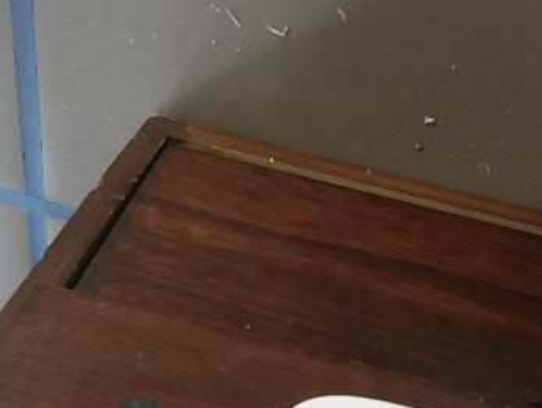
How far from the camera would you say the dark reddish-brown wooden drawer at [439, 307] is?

24.5 cm

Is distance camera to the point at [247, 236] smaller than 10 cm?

No

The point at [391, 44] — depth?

26.9 cm

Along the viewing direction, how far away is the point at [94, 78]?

31.1 cm

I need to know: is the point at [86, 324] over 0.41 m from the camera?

No

